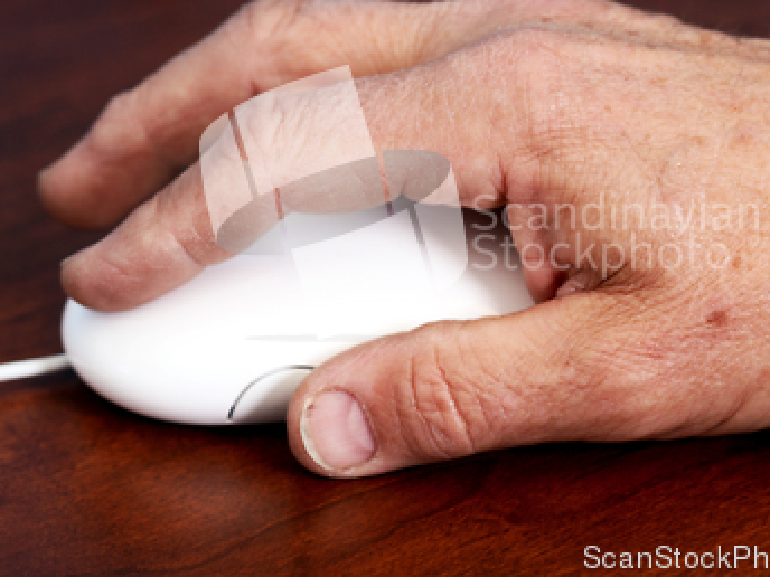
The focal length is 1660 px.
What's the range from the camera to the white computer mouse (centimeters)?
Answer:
34.5 cm
